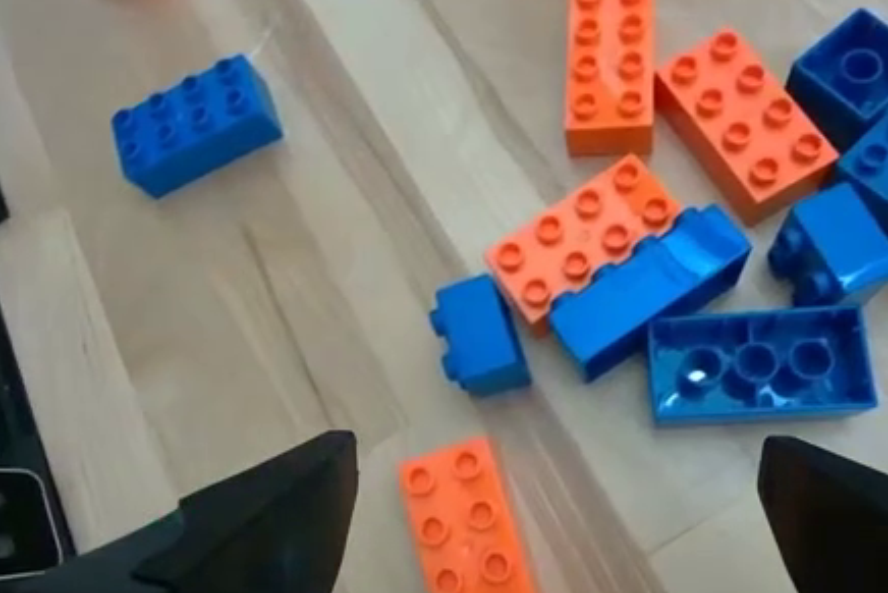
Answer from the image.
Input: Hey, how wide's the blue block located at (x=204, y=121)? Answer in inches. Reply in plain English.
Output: Roughly 1.5 in.
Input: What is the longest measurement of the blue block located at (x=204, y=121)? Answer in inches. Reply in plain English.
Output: I'd guess 2.6 in.
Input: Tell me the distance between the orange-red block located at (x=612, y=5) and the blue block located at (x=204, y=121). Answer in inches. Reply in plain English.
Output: Just about 6.5 in.
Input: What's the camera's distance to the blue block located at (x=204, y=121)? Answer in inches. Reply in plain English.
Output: Around 10.4 in.
